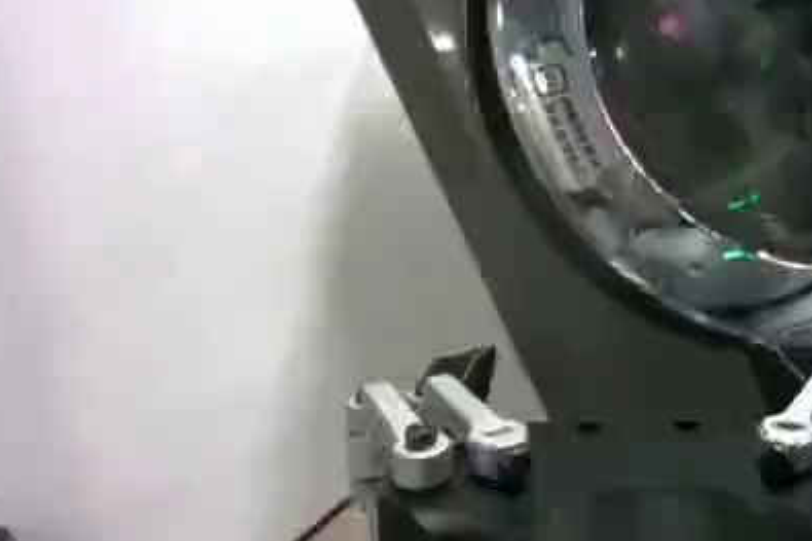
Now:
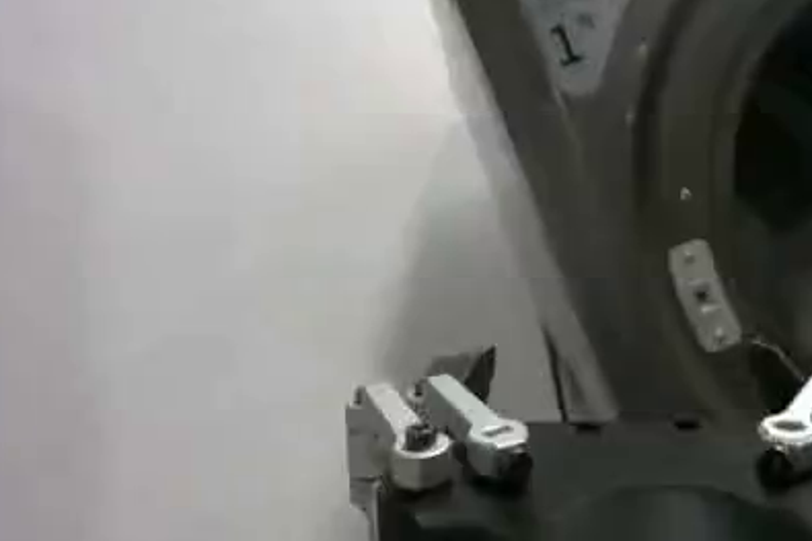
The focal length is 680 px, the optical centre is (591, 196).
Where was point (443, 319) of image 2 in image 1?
[382, 214]
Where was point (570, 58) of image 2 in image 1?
out of view
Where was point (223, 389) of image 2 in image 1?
[176, 292]
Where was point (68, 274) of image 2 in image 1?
[10, 191]
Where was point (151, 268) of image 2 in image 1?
[92, 181]
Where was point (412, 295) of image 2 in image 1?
[350, 193]
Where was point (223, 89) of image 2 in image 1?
[141, 0]
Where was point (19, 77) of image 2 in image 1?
out of view
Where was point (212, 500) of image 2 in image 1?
[179, 393]
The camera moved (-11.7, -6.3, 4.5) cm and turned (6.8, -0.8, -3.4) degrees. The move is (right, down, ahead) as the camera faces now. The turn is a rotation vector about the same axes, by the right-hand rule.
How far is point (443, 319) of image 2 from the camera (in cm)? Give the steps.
Same point in image 1: (382, 214)
Lens distortion: small
Without the rotation = (382, 214) rotated by (-6.8, 0.8, 3.4) degrees = (387, 283)
Parallax in x = 387 - 443 = -56 px
Pixels from centre = 387 - 591 = -204 px
Depth = (focal length · move right - pixels from centre · move ahead) / parallax = (680 · (-11.7) - (-204) · 4.5) / (-56) = (-7956 - (-918)) / (-56) = -7038 / (-56) = 125.7 cm
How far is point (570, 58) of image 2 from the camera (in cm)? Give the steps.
Same point in image 1: out of view, so can't triangulate
Depth by eye ≈ 52.5 cm
